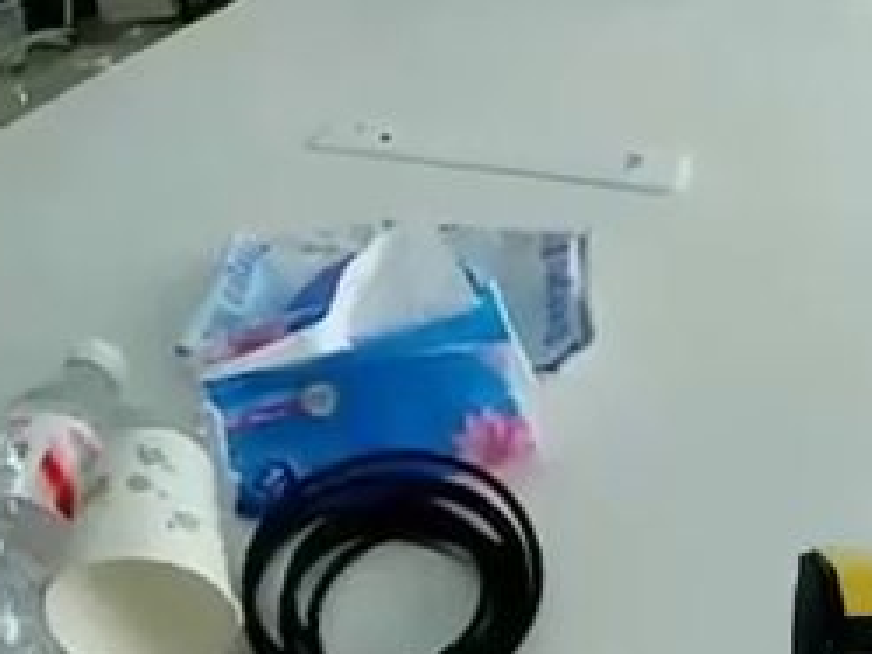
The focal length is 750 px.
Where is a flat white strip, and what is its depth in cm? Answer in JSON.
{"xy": [506, 159], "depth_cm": 54.7}
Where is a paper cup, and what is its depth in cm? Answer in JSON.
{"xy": [145, 564], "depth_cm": 21.7}
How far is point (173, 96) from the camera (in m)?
0.80
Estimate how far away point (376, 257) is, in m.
0.31
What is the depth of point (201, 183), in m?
0.60
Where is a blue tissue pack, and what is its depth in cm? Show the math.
Pixel: (372, 372)
Opposite edges: (196, 389), (511, 321)
Apparent size = sqrt((511 - 196)^2 + (389 - 321)^2) = 322 px
Actual size: about 14.2 cm
Distance = focal length * actual size / apparent size = 750 * 14.2 / 322 = 33.1 cm
